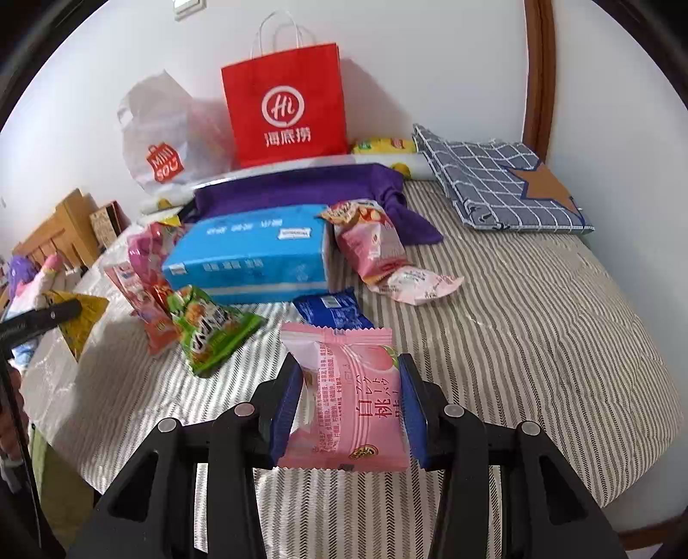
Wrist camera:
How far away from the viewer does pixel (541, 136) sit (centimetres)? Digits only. 43.1
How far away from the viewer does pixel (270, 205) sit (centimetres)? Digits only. 39.1
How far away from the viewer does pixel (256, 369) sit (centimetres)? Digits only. 18.3
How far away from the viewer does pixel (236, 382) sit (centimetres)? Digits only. 17.5
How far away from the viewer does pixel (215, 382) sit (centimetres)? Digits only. 17.5
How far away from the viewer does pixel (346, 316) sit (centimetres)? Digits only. 18.9
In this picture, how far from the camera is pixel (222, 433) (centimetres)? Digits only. 6.3
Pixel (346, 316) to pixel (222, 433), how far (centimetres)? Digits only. 13.3
